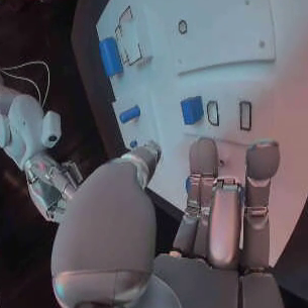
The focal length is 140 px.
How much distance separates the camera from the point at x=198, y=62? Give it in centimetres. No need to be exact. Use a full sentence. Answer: The point at x=198, y=62 is at a depth of 13 cm.
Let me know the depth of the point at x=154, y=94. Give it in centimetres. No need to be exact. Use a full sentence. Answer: The camera sees the point at x=154, y=94 at a depth of 21 cm.
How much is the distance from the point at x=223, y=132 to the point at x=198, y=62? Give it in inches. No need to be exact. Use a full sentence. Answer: Taking depth into account, the point at x=223, y=132 and the point at x=198, y=62 are 3 in apart.
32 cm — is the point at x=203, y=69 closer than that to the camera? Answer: Yes
